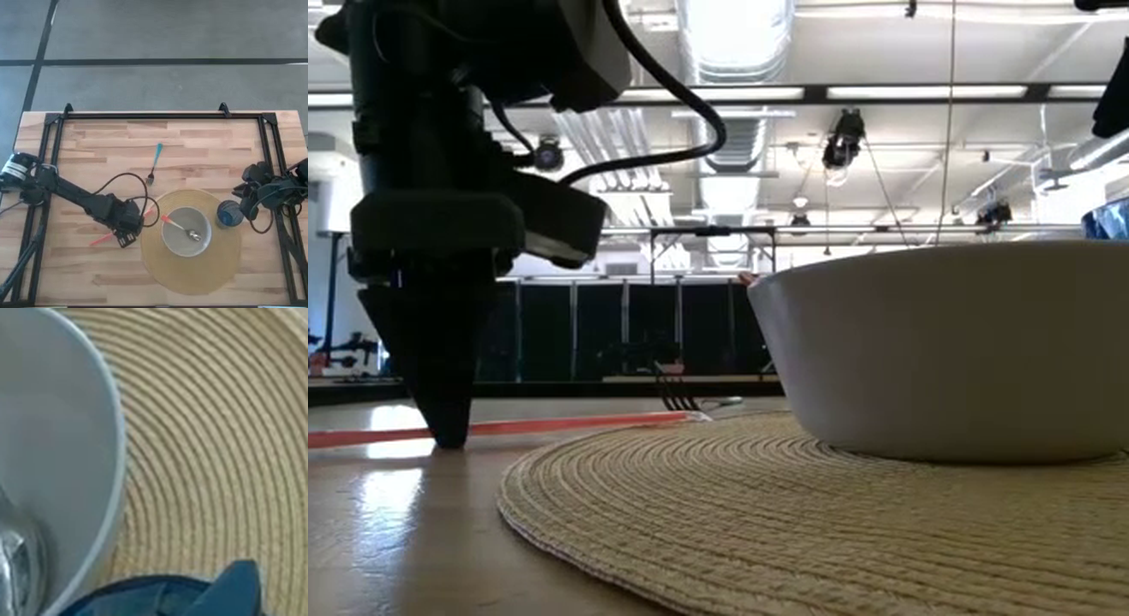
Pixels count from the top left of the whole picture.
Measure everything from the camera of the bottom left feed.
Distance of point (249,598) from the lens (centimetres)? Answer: ~8.8 centimetres
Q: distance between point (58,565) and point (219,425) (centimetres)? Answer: ~9.9 centimetres
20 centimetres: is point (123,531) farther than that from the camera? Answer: yep
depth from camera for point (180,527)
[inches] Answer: ~12.2 inches
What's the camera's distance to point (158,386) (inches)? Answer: ~13.3 inches
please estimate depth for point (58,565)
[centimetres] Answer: ~31.2 centimetres
